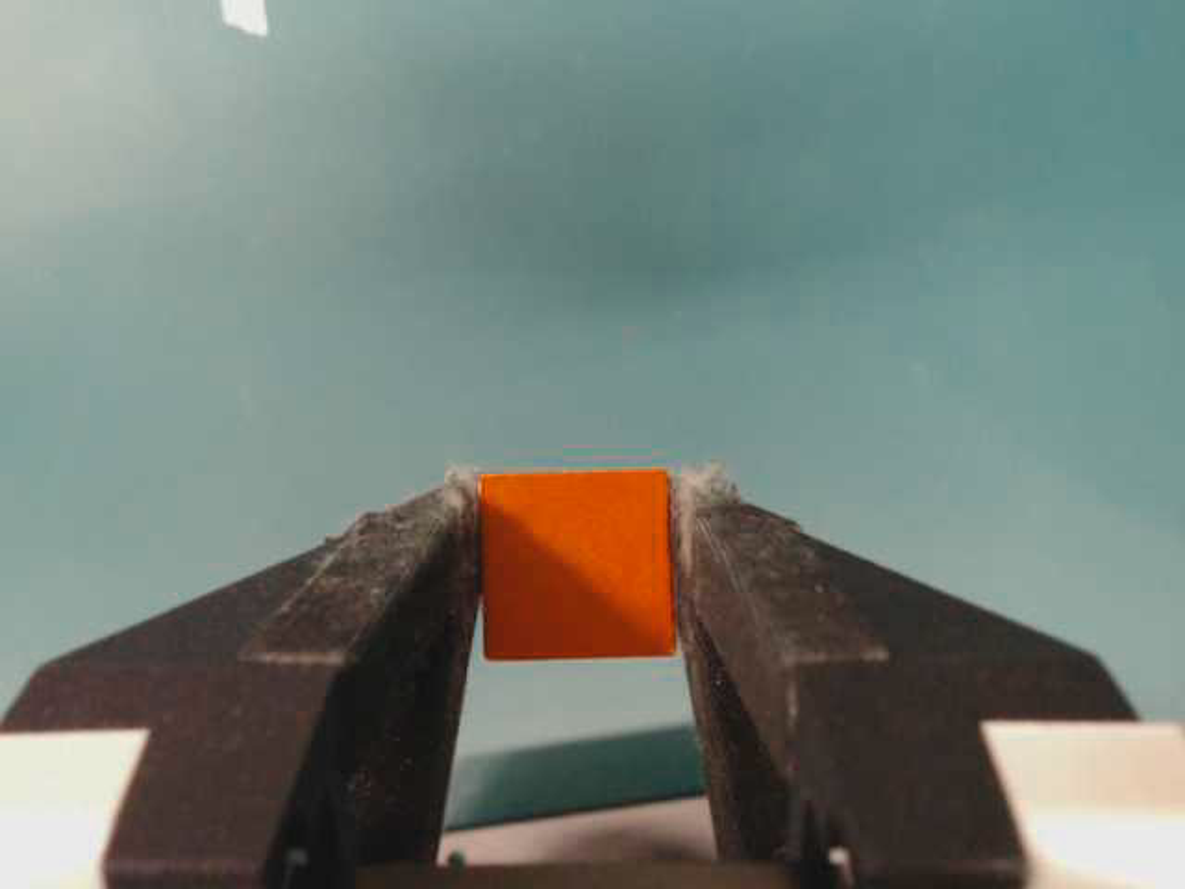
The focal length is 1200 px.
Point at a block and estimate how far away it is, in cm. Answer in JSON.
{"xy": [576, 562], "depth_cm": 15.4}
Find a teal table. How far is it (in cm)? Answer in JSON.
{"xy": [834, 241], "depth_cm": 32.4}
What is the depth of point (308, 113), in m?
0.334
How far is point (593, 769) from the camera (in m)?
0.318
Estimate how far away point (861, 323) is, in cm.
32.3
